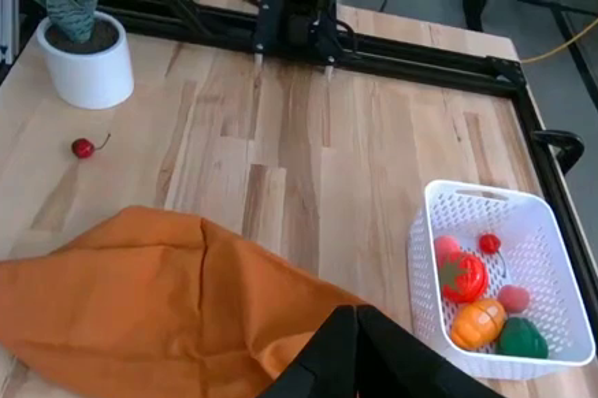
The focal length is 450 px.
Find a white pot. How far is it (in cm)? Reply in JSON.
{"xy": [88, 69], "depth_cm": 50.1}
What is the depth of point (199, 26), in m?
0.63
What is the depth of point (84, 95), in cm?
52.7
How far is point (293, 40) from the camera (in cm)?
65.4
